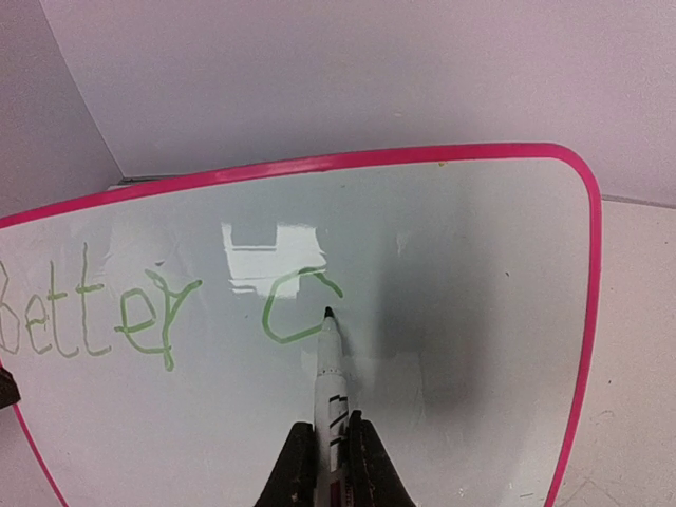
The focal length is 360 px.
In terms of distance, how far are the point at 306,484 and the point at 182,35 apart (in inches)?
23.53

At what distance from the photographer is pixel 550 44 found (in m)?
0.33

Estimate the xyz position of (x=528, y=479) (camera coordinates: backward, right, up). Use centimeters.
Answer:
(-15.1, 10.8, -12.2)

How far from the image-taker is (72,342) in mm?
166

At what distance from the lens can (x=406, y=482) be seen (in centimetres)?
15.6

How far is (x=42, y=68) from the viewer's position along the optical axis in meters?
0.49

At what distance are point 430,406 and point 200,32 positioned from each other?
0.56m

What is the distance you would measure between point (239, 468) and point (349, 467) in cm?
12.3

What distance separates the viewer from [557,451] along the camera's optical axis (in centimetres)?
14.8

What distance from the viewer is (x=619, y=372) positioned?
0.873 ft

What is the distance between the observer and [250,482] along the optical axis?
0.542ft

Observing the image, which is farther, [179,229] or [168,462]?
[168,462]

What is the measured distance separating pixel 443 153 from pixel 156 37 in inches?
22.14

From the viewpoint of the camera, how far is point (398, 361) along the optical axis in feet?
0.49

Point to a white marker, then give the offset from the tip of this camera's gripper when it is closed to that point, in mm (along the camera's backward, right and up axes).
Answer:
[332,370], offset (-19, -2, 14)

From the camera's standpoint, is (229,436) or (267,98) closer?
(229,436)

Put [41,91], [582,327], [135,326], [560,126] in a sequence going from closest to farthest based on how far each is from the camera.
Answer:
[582,327], [135,326], [560,126], [41,91]

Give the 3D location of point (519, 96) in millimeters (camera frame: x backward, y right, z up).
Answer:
(-399, 245, 205)
